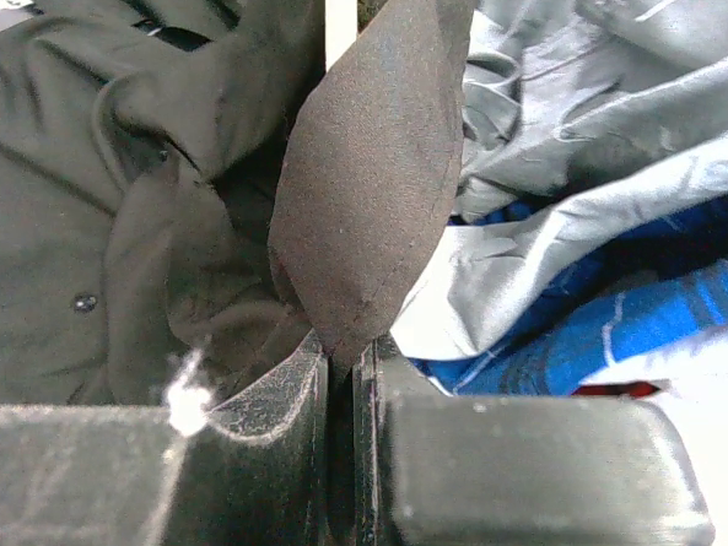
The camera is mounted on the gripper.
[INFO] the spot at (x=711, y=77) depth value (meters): 0.213
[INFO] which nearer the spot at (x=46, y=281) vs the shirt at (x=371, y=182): shirt at (x=371, y=182)
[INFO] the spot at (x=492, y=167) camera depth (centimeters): 35.3
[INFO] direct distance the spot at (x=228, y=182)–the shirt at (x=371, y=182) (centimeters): 23.2
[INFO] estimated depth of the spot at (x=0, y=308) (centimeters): 31.7
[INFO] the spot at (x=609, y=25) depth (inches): 11.0
